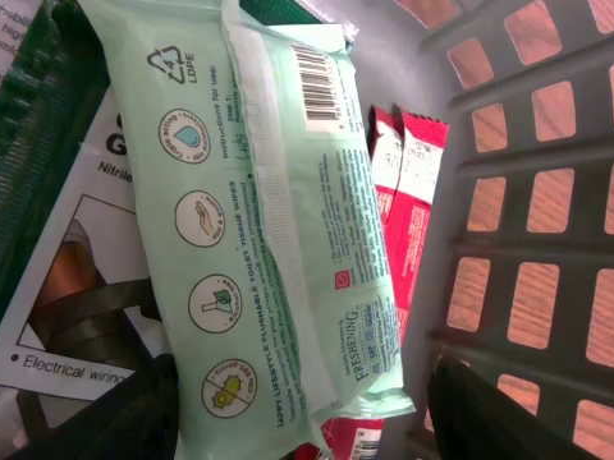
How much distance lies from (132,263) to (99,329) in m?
0.018

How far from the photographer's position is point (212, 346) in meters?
0.094

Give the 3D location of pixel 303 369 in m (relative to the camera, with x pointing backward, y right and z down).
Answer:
(-0.099, -0.001, 0.033)

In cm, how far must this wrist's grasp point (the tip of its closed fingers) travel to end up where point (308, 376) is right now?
0.5

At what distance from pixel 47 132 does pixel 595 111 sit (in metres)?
0.154

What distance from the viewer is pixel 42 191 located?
97 millimetres

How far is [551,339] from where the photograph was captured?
0.397 ft

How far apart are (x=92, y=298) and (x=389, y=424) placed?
0.107 meters

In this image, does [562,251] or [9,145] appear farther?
[562,251]

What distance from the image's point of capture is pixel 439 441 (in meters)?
0.089

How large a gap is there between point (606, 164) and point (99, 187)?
0.143 m

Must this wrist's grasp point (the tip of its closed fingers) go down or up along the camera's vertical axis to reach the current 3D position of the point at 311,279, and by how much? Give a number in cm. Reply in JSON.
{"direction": "up", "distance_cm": 2.1}

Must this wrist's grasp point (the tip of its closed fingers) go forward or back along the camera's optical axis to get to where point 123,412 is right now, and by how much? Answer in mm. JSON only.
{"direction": "back", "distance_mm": 28}

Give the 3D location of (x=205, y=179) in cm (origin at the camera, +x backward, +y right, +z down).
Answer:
(-9.7, -2.4, -1.2)

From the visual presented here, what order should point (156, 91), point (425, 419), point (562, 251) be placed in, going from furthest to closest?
point (425, 419)
point (562, 251)
point (156, 91)

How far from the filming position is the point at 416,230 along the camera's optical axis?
0.504 feet

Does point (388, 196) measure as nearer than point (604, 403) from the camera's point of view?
No

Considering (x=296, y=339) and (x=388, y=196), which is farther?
(x=388, y=196)

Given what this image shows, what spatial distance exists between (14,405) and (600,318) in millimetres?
149

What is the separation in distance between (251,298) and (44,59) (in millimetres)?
76

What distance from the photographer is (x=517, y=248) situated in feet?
0.452

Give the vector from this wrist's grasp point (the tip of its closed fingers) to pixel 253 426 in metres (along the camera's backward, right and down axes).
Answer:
(-0.001, -0.010, 0.012)

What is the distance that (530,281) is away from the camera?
13.2 centimetres

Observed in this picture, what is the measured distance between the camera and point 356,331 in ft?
0.357

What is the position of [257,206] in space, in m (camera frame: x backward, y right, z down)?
(-0.101, -0.012, -0.006)

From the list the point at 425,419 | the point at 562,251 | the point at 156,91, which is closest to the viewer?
the point at 156,91

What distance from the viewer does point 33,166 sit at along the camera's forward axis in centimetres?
9.7
